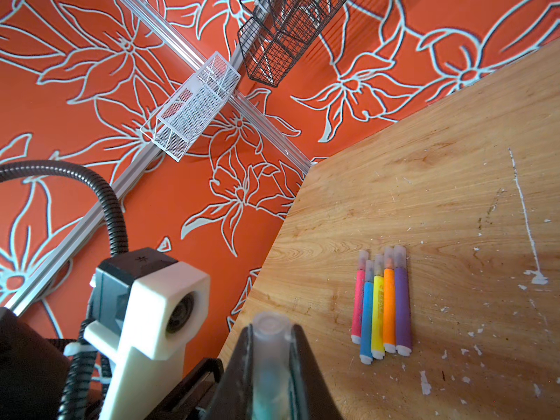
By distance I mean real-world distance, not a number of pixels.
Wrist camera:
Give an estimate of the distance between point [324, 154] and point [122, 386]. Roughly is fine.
The vector from point [324, 154] to point [122, 386] has a length of 785 millimeters.
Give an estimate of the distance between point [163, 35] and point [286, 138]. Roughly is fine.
The vector from point [163, 35] to point [286, 138] has a length of 476 millimeters.
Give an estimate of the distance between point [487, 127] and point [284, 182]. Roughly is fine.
The vector from point [487, 127] to point [284, 182] has a length of 568 millimeters.
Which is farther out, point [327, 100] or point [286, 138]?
For point [327, 100] versus point [286, 138], the deeper object is point [286, 138].
